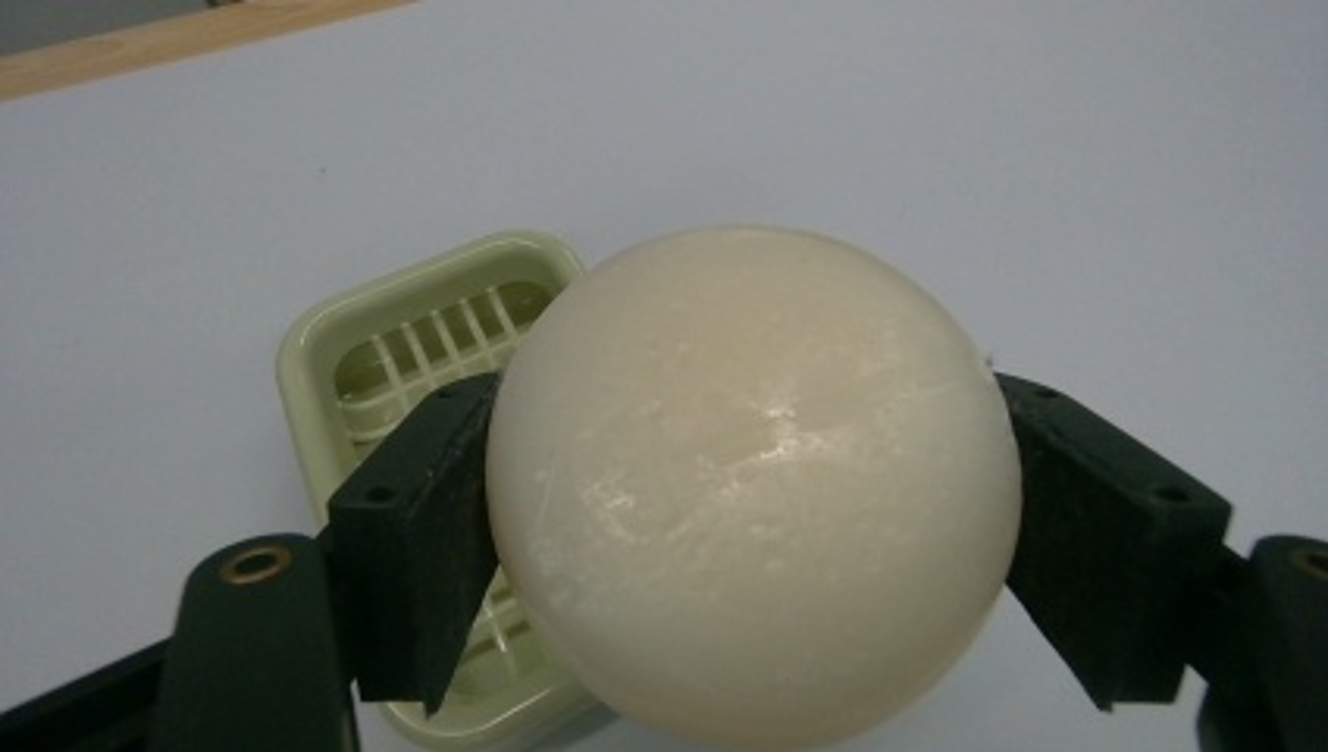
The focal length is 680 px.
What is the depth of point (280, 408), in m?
0.20
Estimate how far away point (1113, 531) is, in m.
0.07
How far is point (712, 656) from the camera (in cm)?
6.6
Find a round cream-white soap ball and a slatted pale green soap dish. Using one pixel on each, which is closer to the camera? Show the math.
Round cream-white soap ball: at (753, 455), depth ~ 7.1 cm
Slatted pale green soap dish: at (427, 327), depth ~ 19.5 cm
Comparison: 7.1 < 19.5
Closer to the camera: round cream-white soap ball
